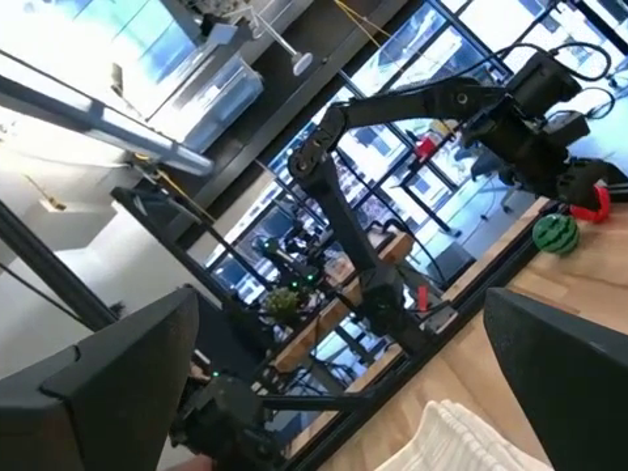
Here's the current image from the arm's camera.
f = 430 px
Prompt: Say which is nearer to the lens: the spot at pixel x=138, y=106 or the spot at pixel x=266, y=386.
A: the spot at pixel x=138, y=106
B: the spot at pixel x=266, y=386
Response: B

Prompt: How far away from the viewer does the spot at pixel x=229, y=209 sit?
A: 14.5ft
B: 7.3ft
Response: A

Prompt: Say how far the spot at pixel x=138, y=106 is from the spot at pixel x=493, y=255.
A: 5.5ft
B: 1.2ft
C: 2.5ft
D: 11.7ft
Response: D

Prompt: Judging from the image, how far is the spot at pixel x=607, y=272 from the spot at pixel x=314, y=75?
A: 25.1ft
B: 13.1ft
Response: B

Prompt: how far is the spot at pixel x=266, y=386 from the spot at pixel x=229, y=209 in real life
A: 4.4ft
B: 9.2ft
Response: B

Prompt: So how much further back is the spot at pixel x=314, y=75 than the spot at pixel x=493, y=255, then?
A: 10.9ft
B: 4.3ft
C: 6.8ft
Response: A

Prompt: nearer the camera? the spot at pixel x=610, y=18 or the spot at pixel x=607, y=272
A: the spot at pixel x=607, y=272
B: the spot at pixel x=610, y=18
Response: A

